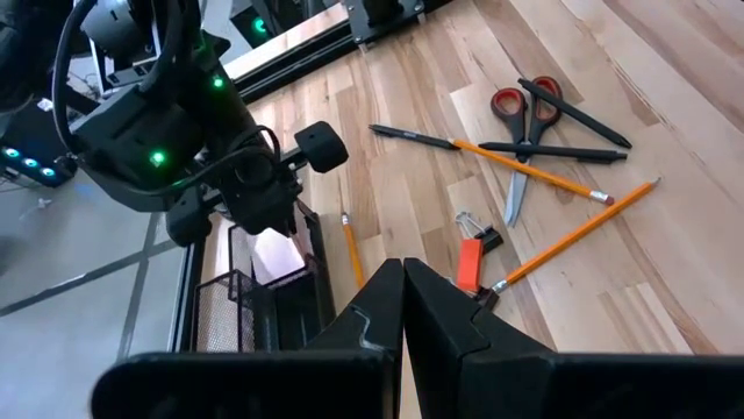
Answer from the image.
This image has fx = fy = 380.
**The gripper stays where it is. In which sideways direction in the picture should the orange pencil at pixel <598, 196> be moved to line up with it?**
left

**To get the scissors at pixel <546, 115> to the horizontal middle of the wrist-camera image, which way does it need to be moved sideways?**
left

**With the orange pencil at pixel <598, 196> as the reference, is the scissors at pixel <546, 115> down or up on screen?**
up

